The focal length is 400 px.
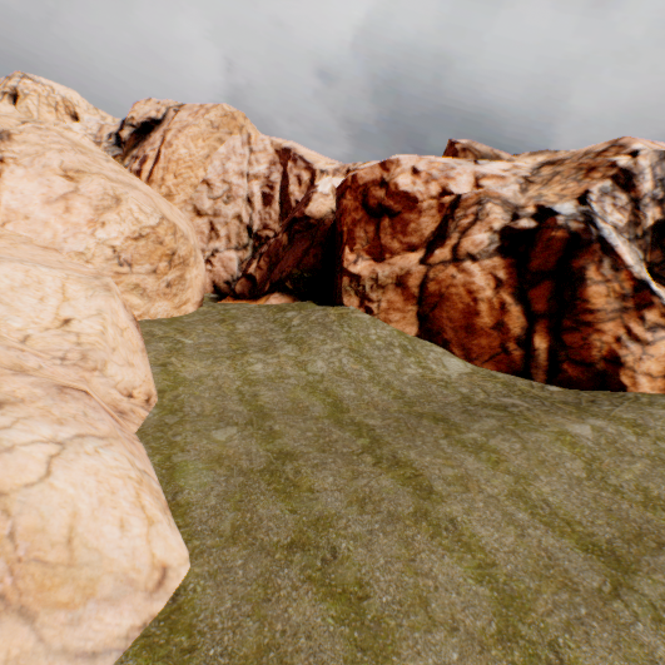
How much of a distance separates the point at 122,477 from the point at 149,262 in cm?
1742

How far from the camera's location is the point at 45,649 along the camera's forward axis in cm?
549

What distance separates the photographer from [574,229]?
20413 millimetres

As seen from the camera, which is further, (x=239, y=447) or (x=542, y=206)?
(x=542, y=206)

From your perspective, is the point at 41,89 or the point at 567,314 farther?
the point at 41,89

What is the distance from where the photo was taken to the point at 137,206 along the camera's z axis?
2304cm

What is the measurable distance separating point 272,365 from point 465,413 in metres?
9.07

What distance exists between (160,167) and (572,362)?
59359 mm

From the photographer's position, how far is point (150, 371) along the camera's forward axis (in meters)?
15.9

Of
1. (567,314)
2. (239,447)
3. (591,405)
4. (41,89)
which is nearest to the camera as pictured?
(239,447)

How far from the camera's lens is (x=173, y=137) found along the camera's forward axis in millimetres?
60129

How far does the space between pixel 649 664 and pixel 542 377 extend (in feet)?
50.5

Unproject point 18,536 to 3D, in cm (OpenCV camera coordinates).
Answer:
(-507, 330, 621)

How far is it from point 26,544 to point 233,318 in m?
19.7

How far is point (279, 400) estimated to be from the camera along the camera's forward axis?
16.2 m

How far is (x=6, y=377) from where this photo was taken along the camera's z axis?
872 centimetres

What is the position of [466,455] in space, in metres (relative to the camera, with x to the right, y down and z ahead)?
(4.21, 3.89, 12.60)

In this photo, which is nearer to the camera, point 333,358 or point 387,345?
point 333,358

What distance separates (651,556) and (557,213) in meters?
17.3

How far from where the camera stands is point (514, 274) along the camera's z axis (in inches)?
865

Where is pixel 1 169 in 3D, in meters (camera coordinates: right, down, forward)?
(-18.66, -9.14, 22.53)

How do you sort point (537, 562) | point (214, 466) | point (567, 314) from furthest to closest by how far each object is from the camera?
point (567, 314), point (214, 466), point (537, 562)

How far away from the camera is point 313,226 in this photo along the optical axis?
35.4m
